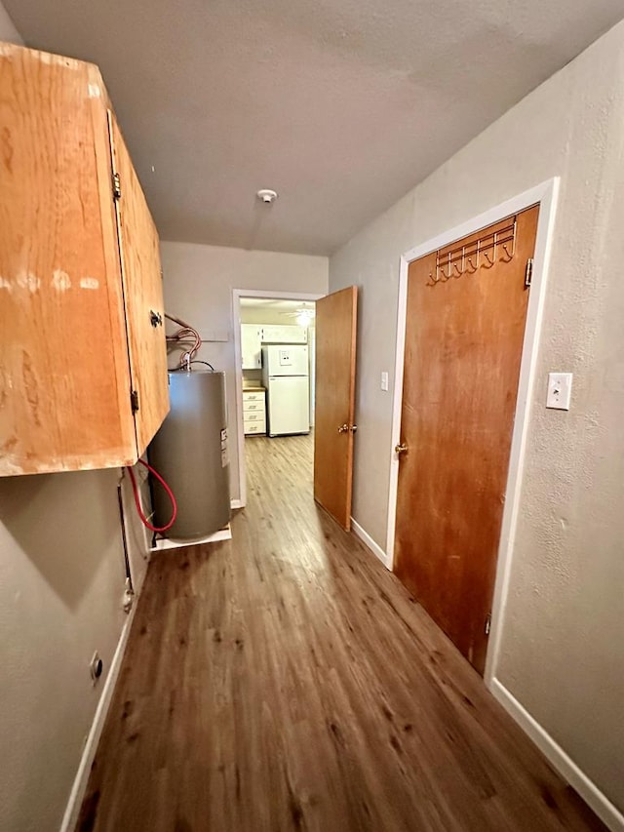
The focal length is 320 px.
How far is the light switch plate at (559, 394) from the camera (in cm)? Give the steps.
Edges: (561, 372), (557, 410)
Actual size: about 12.8 cm
Size in the image = sqrt((561 - 557)^2 + (410 - 372)^2) = 38 px
Distance from the camera = focal length * actual size / size in the image = 320 * 12.8 / 38 = 107.8 cm
